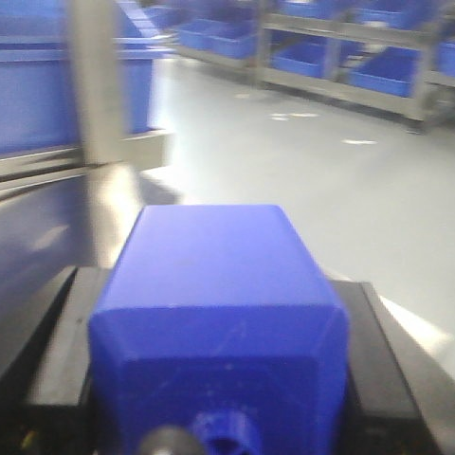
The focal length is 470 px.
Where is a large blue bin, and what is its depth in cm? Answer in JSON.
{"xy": [217, 326], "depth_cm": 7.5}
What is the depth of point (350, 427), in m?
0.08
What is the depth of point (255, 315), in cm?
7.6
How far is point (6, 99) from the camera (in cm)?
67.6
